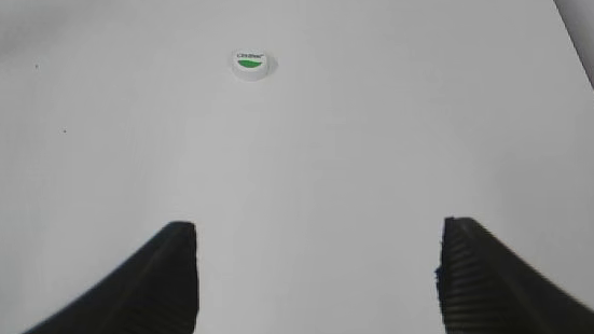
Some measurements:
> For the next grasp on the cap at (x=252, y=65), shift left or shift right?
left
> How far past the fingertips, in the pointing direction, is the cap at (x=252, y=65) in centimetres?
35.7 centimeters
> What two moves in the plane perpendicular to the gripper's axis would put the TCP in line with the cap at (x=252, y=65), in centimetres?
left by 5.6 centimeters, down by 5.2 centimeters
